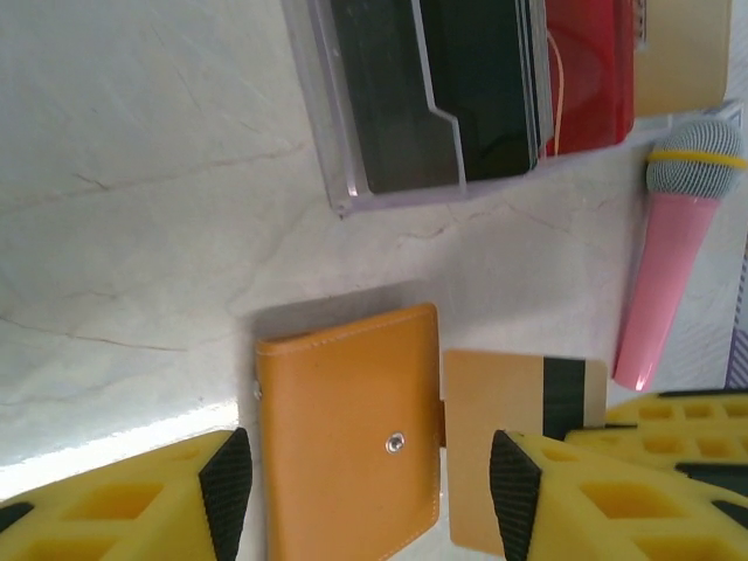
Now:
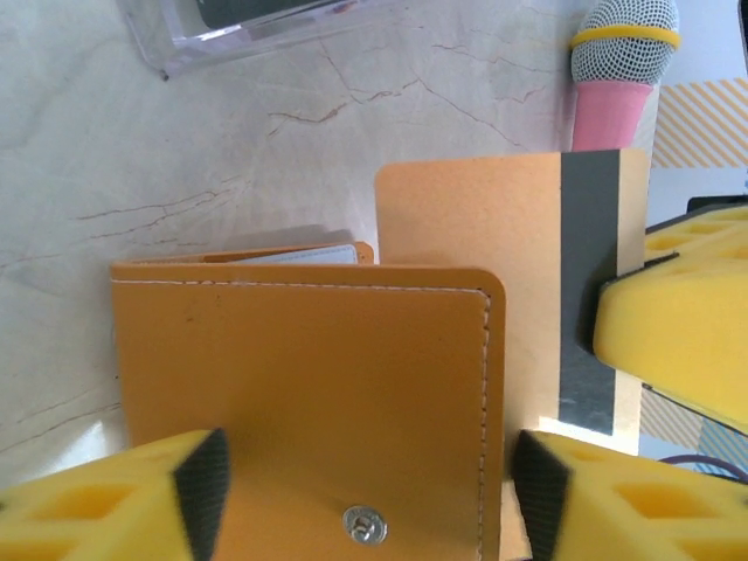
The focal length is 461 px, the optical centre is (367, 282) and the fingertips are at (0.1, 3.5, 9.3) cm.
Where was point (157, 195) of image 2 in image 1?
[327, 286]
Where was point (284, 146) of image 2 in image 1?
[405, 254]
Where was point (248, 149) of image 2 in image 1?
[382, 257]
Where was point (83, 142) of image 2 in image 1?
[295, 257]
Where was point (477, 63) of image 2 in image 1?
[555, 185]
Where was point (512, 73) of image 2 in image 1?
[587, 188]
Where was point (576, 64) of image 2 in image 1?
[650, 177]
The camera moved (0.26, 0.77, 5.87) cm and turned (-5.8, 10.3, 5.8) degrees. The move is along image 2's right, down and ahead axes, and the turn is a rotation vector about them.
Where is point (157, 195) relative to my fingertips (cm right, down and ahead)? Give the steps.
Match in image 1: (327, 286)
Lens distortion: small
Without the rotation = (327, 286) rotated by (5.8, -10.3, -5.8) degrees = (239, 247)
Disparity in x = 239 − 157 = 82 px
Pixels from centre = 239 − 367 = -128 px
Depth = (focal length × move right − pixels from centre × move ahead) ÷ disparity = (461 × 0.26 − (-128) × 5.87) ÷ 82 = (119.86 − (-751.36)) ÷ 82 = 871.22 ÷ 82 = 10.6 cm
Right of the camera = (x − centre x) × depth ÷ focal length = (157 − 367) × 10.6 ÷ 461 = -4.8 cm
Down from the camera = (y − centre y) × depth ÷ focal length = (195 − 282) × 10.6 ÷ 461 = -2.0 cm
Offset = (right, down, depth) − fingertips = (-4.8, -2.0, 10.6) − (0.1, 3.5, 9.3) = (-4.9, -5.5, 1.3) cm
Would the fingertips close on that exact spot? no
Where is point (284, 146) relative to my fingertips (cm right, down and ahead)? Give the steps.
Match in image 1: (405, 254)
Lens distortion: small
Without the rotation = (405, 254) rotated by (5.8, -10.3, -5.8) degrees = (316, 207)
Disparity in y = 207 − 146 = 61 px
Pixels from centre = 207 − 282 = -75 px
Depth = (focal length × move down − pixels from centre × move ahead) ÷ disparity = (461 × 0.77 − (-75) × 5.87) ÷ 61 = (354.97 − (-440.25)) ÷ 61 = 795.22 ÷ 61 = 13.0 cm
Right of the camera = (x − centre x) × depth ÷ focal length = (284 − 367) × 13.0 ÷ 461 = -2.3 cm
Down from the camera = (y − centre y) × depth ÷ focal length = (146 − 282) × 13.0 ÷ 461 = -3.8 cm
Offset = (right, down, depth) − fingertips = (-2.3, -3.8, 13.0) − (0.1, 3.5, 9.3) = (-2.4, -7.3, 3.7) cm
Would the fingertips close on that exact spot? no
